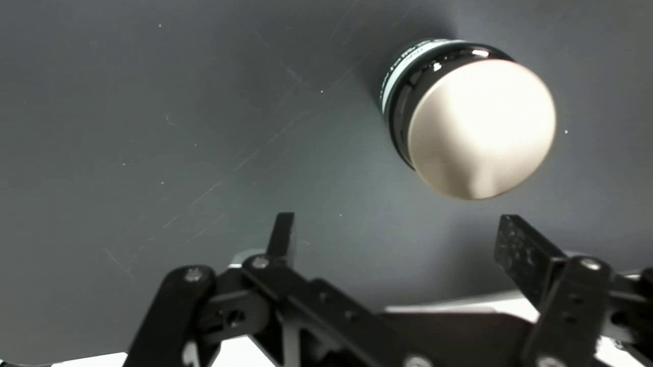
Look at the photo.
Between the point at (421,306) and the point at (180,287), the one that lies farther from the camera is the point at (421,306).
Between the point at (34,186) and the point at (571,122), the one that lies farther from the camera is the point at (34,186).
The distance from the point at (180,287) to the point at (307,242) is 7.9 inches.
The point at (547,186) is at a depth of 10.7 inches.
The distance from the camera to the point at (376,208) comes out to 11.2 inches.
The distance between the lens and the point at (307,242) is 11.8 inches.
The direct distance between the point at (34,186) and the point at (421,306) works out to 12.8 inches.
